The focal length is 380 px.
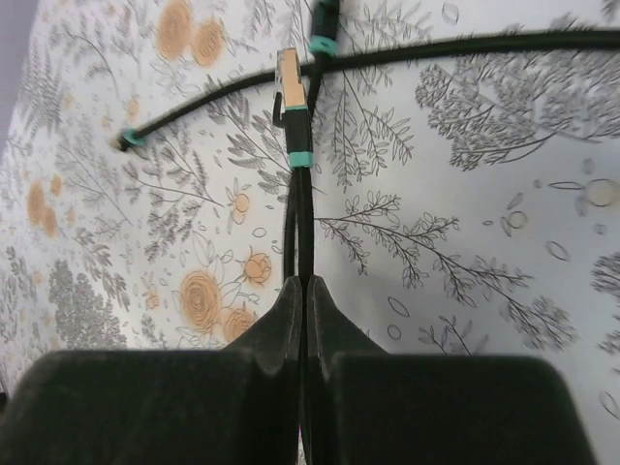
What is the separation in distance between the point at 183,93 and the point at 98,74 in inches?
4.90

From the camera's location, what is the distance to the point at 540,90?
0.13m

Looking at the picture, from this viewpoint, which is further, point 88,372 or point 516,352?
point 516,352

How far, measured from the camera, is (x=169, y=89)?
0.26 metres

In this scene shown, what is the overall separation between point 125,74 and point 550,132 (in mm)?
291

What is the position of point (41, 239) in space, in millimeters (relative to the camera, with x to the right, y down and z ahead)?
(-278, 3, 388)

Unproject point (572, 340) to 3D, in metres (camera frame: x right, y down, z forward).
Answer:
(0.088, 0.035, 0.127)

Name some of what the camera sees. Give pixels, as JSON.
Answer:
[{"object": "black cable", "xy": [300, 195]}]

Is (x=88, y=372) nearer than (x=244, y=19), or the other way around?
(x=88, y=372)

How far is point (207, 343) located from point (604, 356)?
0.649ft

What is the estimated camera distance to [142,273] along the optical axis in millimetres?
278

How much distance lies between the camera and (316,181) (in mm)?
187

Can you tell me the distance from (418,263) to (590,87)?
0.276ft

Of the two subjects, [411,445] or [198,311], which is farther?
[198,311]

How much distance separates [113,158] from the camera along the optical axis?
0.30 m

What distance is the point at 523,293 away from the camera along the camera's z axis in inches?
5.34

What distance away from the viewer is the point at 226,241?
226 mm

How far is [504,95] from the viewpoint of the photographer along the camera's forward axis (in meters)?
0.14
